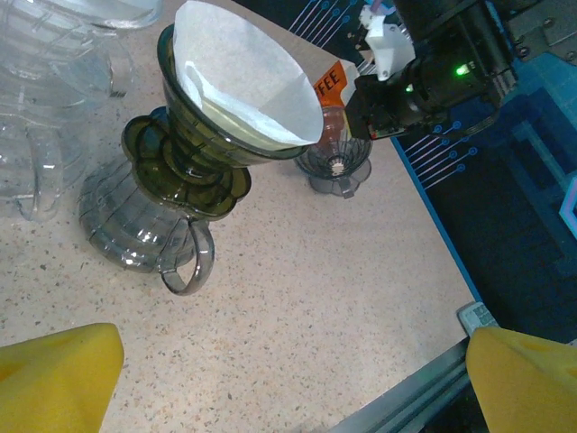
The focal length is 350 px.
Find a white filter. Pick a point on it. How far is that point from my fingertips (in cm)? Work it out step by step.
Where the fingertips would meet: pixel (293, 345), depth ~ 9.3 cm
White filter: pixel (243, 77), depth ~ 24.1 cm
Ahead = object depth - fingertip depth = 24.1 - 9.3 = 14.8 cm
Right of the fingertips ~ -3.2 cm
Down from the fingertips ~ -13.0 cm
Total distance = sqrt(ahead**2 + right**2 + down**2) = sqrt(14.8**2 + (-3.2)**2 + (-13.0)**2) = 20.0 cm
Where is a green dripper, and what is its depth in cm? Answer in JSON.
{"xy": [194, 134], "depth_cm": 19.3}
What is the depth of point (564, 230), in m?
0.655
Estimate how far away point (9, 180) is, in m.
0.252
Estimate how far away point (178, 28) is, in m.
0.173
